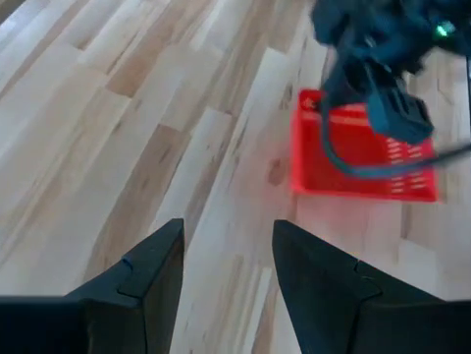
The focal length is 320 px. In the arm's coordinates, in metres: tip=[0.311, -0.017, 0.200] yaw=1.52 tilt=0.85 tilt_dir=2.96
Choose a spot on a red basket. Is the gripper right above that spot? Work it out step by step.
Red basket: pixel (365, 147)
Where the gripper would land: (185, 307)
Error right in the image ≈ 0.216 m
Error up in the image ≈ 0.183 m
Image right, in the arm's axes = (cos(yaw), sin(yaw)) = (cos(1.52), sin(1.52)) = (0.051, 0.999)
Image up, in the arm's axes = (-sin(yaw), cos(yaw)) = (-0.999, 0.051)
Move = error right × image right + error up × image up = 0.216 × (0.051, 0.999) + 0.183 × (-0.999, 0.051) = (-0.172, 0.225) m
Goal = tip + move = (0.311, -0.017) + (-0.172, 0.225) = (0.139, 0.208) m
Distance to move = √((-0.172)² + 0.225²) = 0.283 m
Lined up (within 0.02 m)? 0.283 ≥ 0.02, so no
